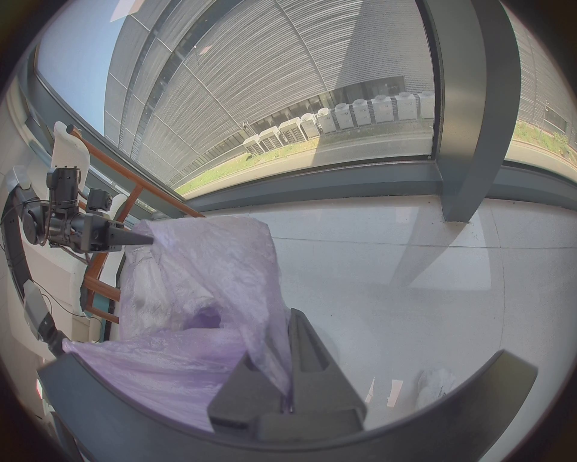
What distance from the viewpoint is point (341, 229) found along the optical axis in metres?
0.38

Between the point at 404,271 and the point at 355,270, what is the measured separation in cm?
10.4

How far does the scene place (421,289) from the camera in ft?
0.76

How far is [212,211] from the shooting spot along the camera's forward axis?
805mm

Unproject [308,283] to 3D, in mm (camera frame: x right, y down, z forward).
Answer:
(50, 123, 359)

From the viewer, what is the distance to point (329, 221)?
16.07 inches

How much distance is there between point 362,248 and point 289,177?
1.052 feet

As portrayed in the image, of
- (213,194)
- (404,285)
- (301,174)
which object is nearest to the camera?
(404,285)

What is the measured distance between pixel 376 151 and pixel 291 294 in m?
0.42

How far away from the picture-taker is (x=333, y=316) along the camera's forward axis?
0.30 meters

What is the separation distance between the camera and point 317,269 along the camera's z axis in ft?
1.19

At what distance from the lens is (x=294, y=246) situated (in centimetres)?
42.8

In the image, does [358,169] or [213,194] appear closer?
[358,169]

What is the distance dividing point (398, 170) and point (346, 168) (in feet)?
0.46

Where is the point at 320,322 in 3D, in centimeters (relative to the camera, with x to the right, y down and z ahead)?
(7.1, 19.5, 30.4)

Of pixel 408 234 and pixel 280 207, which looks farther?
pixel 280 207

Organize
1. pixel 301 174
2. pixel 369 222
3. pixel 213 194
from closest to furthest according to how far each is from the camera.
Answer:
pixel 369 222 → pixel 301 174 → pixel 213 194

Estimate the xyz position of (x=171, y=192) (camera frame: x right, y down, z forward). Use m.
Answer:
(-0.825, -0.282, 0.933)

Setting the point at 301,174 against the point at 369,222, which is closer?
the point at 369,222

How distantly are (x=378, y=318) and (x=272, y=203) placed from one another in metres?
0.47

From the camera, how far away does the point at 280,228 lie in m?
0.48

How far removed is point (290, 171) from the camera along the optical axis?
49.4 cm

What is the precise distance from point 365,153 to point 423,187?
0.548ft
